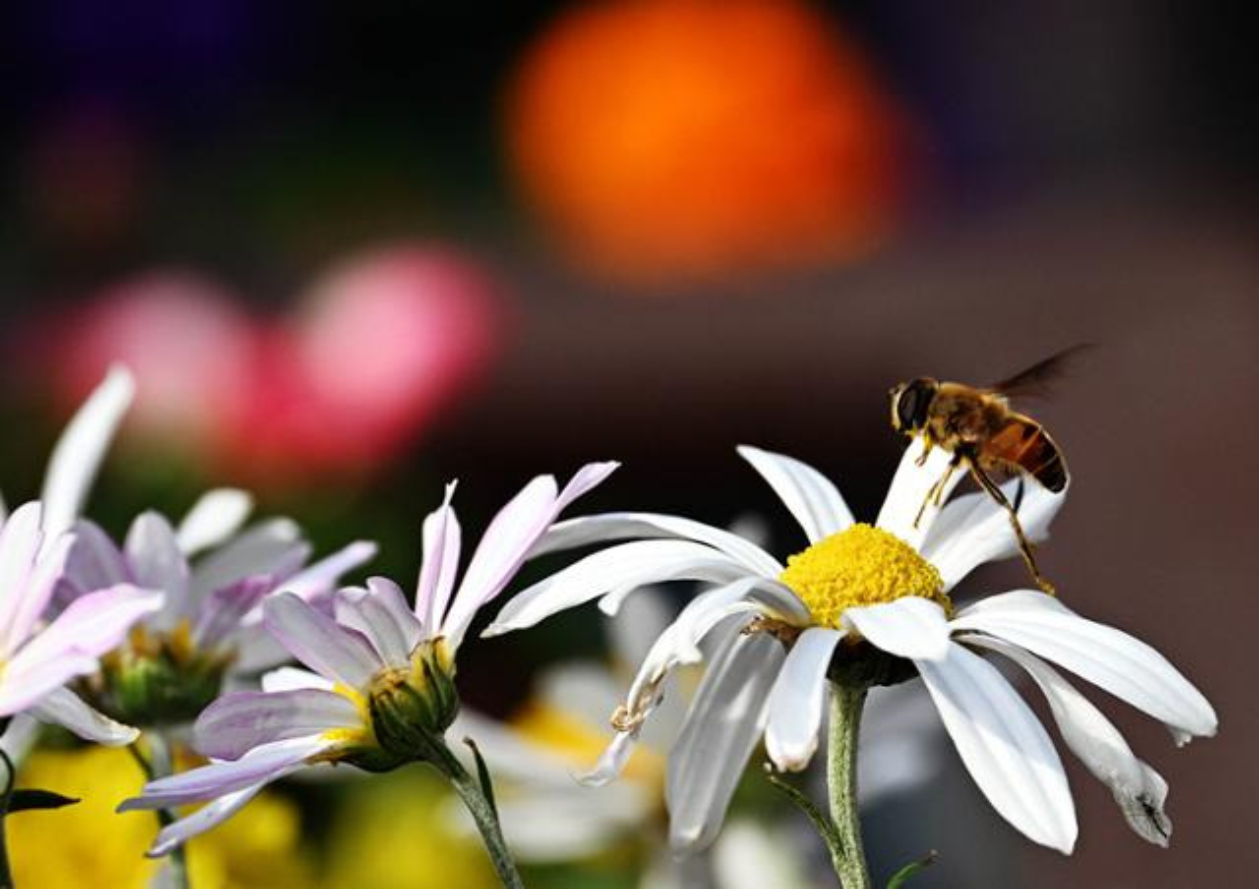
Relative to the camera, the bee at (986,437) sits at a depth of 240 mm.
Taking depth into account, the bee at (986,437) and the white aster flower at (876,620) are 44 mm apart.
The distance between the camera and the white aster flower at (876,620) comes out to 199 mm.
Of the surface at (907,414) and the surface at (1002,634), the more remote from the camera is the surface at (907,414).
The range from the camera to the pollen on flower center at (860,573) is 210 mm.
